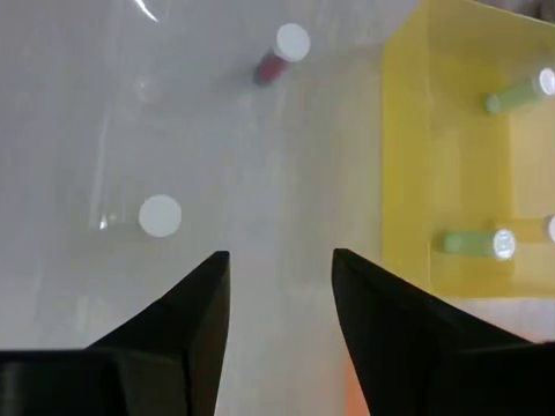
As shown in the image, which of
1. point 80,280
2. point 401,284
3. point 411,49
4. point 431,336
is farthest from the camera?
point 411,49

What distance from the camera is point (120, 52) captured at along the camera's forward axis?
0.289 meters

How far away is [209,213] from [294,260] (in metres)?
0.083

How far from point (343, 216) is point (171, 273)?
0.517ft

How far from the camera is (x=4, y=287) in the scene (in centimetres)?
25.1

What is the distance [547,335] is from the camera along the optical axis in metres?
0.407

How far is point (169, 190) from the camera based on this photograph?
0.293 m

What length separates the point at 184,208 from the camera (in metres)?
0.296

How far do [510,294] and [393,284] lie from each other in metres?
0.370

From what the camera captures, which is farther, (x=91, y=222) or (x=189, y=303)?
(x=91, y=222)

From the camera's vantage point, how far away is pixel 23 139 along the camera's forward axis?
0.262 metres

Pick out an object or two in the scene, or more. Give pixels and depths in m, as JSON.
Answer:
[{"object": "yellow tray", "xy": [489, 274], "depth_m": 0.386}]

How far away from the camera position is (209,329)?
74mm

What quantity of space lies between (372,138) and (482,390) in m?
0.323

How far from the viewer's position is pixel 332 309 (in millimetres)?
332

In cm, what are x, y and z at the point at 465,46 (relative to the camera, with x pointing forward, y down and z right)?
(38.9, -16.3, 19.0)

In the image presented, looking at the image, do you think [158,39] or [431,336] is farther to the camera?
[158,39]

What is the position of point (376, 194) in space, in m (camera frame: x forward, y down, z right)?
(0.353, -0.012, 0.091)
